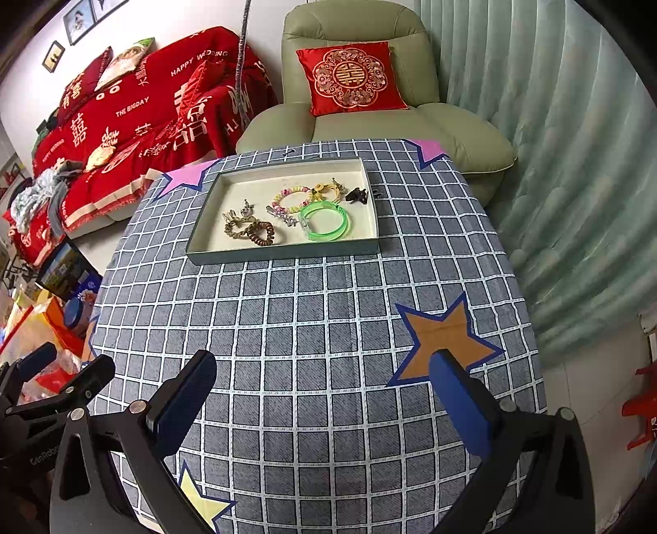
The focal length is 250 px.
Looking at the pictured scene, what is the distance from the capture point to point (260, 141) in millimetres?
694

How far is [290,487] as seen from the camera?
8.16 inches

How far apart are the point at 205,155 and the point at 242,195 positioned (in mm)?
633

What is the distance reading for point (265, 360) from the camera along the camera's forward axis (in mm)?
289

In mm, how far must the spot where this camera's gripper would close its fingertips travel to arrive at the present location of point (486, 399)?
84

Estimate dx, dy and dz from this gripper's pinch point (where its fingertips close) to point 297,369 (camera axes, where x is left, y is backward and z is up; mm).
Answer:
(30, -152, -66)

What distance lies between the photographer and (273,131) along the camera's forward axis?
71.8 centimetres

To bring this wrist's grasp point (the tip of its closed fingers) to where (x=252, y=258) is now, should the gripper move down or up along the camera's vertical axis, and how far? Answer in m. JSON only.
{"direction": "up", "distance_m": 0.069}

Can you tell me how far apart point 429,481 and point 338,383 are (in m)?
0.164

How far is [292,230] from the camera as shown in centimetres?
38.7

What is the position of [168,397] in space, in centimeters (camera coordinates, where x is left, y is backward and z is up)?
(5.3, -6.9, -4.0)

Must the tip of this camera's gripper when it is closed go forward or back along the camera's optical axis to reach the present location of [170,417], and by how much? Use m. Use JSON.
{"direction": "back", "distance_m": 0.065}

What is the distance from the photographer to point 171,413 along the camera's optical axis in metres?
0.065

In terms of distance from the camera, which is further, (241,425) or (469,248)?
(469,248)

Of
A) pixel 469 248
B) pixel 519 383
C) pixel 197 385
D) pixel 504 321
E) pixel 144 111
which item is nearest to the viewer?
pixel 197 385

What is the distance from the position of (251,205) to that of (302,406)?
0.338 meters

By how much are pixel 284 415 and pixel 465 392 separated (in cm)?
23.4

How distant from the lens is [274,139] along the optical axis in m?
0.695

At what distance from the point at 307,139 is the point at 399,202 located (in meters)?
0.489

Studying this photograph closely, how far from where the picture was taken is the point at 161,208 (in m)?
0.474

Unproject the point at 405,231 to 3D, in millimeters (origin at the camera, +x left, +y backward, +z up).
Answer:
(-130, -372, 77)

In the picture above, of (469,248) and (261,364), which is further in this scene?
(469,248)

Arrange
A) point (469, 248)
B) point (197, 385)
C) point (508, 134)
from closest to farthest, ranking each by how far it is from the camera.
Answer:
1. point (197, 385)
2. point (469, 248)
3. point (508, 134)

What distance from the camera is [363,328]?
0.980 ft

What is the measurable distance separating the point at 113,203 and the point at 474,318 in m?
1.570

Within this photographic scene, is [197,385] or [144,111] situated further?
[144,111]

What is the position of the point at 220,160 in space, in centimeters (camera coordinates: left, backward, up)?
(25.5, -54.6, 30.2)
